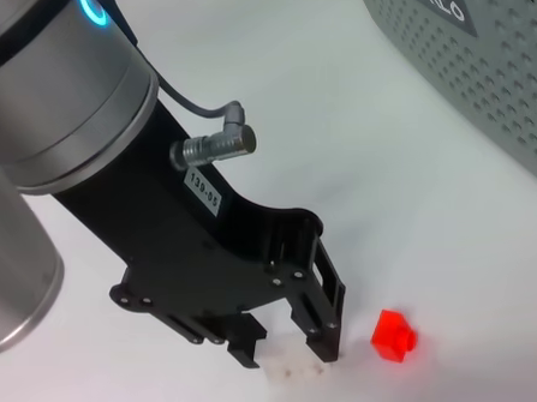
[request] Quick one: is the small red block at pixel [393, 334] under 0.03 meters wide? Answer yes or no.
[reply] yes
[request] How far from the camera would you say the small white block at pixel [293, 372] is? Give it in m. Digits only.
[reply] 0.322
